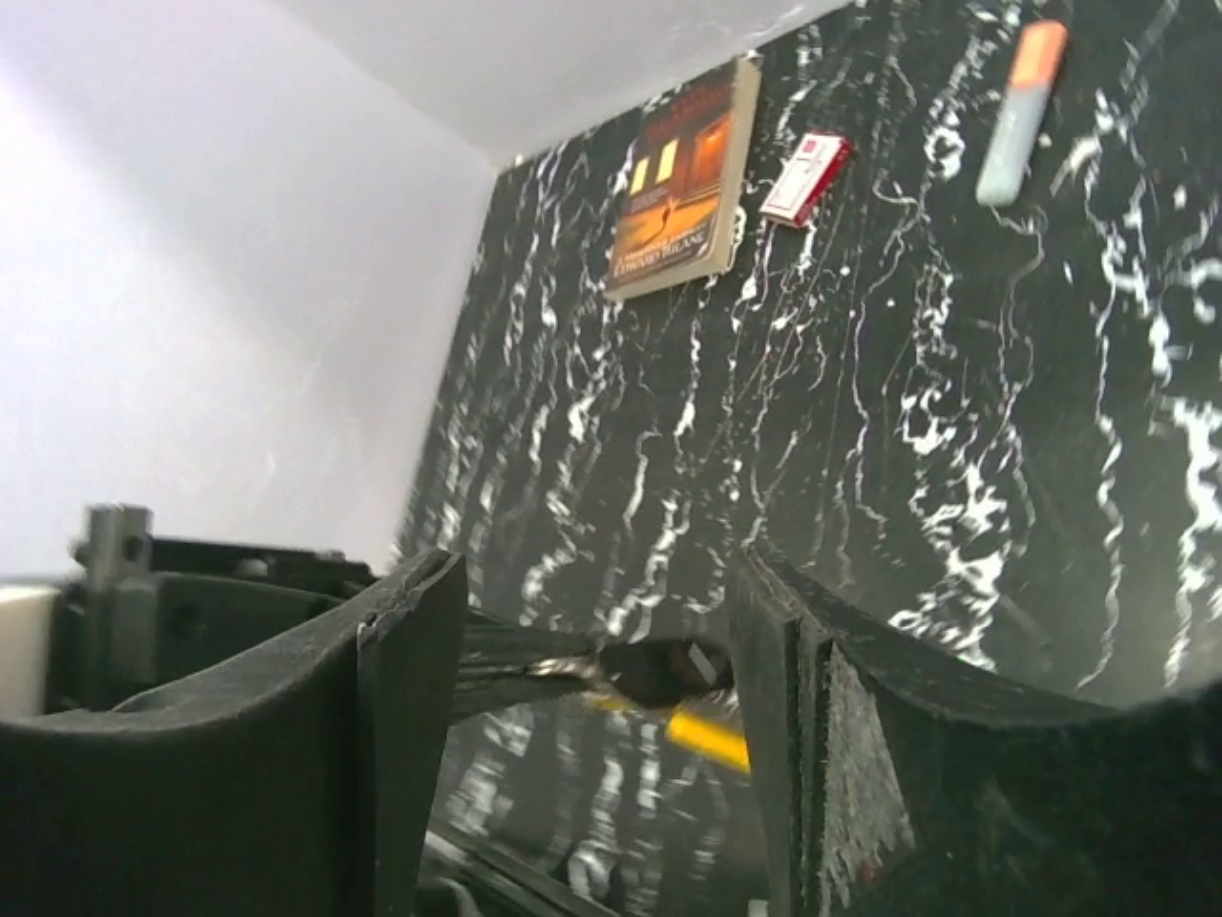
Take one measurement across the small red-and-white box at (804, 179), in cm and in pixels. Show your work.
Actual span ≈ 7.3 cm
Endpoints: (779, 220), (833, 135)
Span in the image = sqrt((833 - 779)^2 + (220 - 135)^2) = 101 px
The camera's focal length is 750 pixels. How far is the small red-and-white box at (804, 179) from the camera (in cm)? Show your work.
Depth = focal length * actual span / span in the image = 750 * 7.3 / 101 = 54.2 cm
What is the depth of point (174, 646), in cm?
15.9
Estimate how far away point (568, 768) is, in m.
0.546
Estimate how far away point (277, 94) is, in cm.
76.9
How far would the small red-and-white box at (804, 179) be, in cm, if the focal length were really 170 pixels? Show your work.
Depth = focal length * actual span / span in the image = 170 * 7.3 / 101 = 12.3 cm
